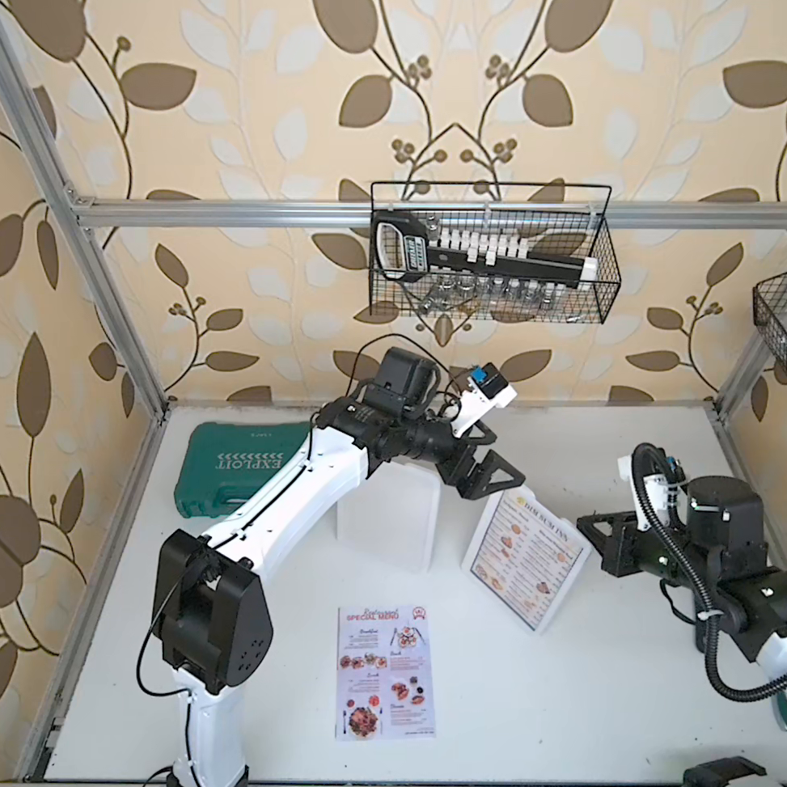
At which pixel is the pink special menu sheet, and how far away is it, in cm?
(385, 674), 88.1 cm
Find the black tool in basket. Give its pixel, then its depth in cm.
(404, 244), 86.1 cm
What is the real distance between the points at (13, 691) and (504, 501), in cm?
74.0
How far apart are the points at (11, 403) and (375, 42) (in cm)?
69.2
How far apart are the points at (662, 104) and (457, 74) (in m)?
0.288
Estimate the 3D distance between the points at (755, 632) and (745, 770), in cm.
23.1
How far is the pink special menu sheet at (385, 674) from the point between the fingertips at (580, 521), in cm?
36.6
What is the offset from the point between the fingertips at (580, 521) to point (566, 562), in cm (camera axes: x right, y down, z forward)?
-0.8, 6.0, 3.6
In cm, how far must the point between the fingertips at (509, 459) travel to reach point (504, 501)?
9.0
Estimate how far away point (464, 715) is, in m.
0.843
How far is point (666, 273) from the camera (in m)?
1.022
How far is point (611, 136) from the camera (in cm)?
85.7
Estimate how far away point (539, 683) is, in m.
0.884
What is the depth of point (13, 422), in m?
0.837
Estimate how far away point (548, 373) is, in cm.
119.4
